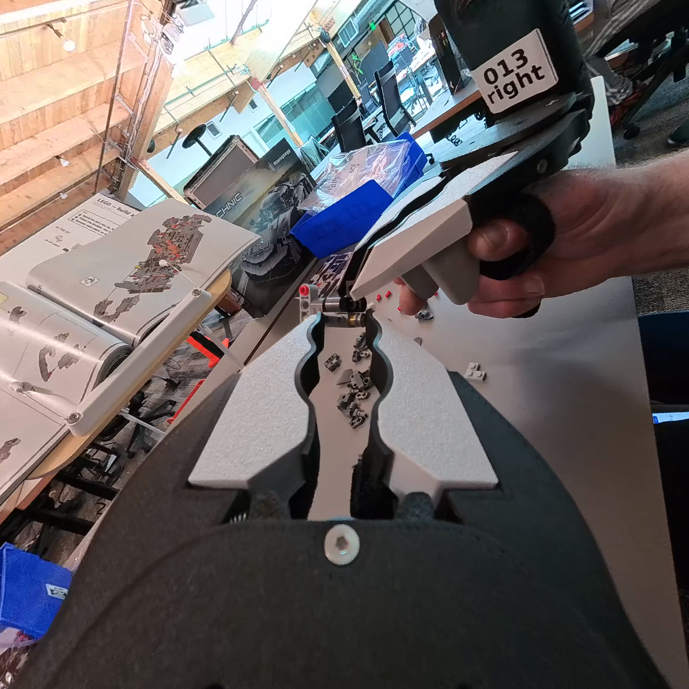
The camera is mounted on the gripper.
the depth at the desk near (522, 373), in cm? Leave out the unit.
22.7
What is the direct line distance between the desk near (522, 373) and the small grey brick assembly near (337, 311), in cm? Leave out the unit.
16.6
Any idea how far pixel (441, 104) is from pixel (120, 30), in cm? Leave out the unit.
505.4
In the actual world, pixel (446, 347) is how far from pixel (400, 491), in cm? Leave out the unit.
24.3
